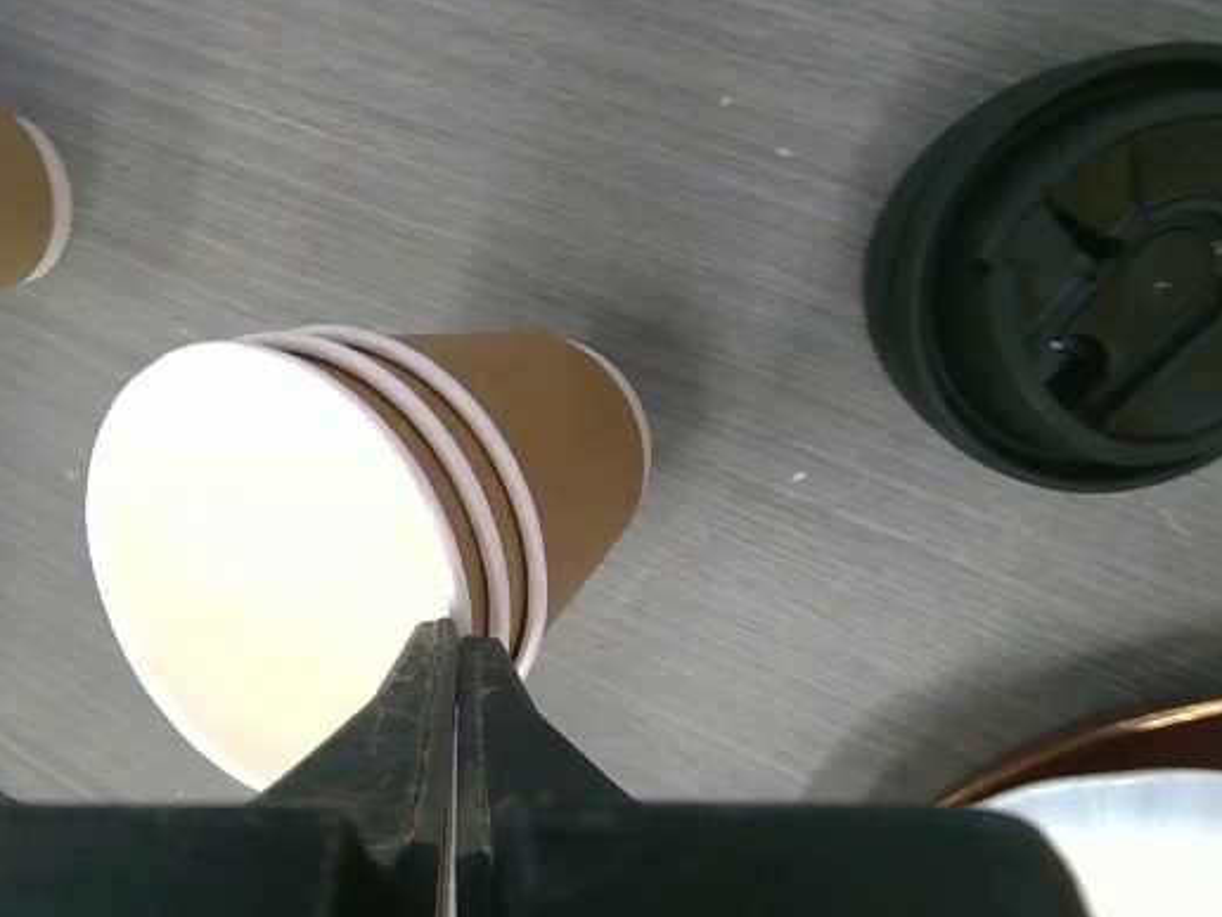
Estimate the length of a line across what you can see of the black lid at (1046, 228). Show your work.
Physical size ~ 8.2 cm
Edges: (1046, 74), (1046, 484)
Size in the image = 484 - 74 = 410 px
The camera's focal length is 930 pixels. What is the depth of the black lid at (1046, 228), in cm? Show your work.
Depth = focal length * physical size / size in the image = 930 * 8.2 / 410 = 18.6 cm
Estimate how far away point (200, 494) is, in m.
0.18
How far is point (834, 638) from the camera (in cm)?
28.4
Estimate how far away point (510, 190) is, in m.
0.28
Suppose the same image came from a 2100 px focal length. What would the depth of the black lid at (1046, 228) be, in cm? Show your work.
Depth = focal length * physical size / size in the image = 2100 * 8.2 / 410 = 42.0 cm
